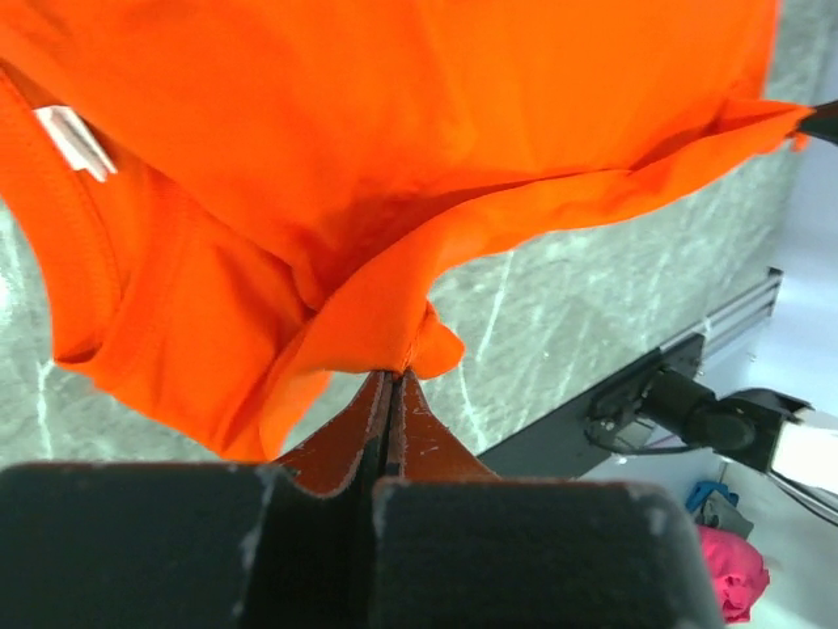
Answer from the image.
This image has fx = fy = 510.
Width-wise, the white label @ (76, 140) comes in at 1.5 centimetres.
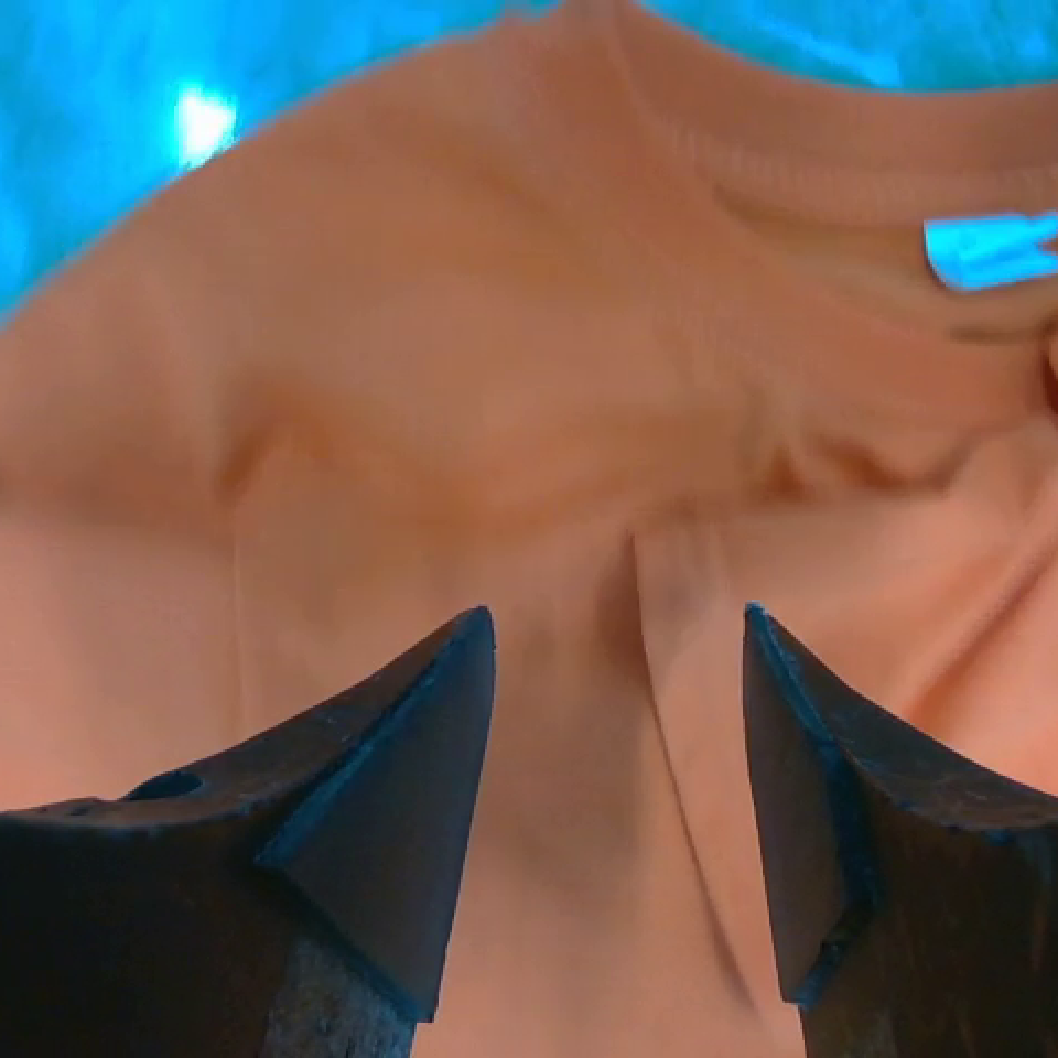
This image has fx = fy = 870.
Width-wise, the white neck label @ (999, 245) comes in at 1.6 centimetres.
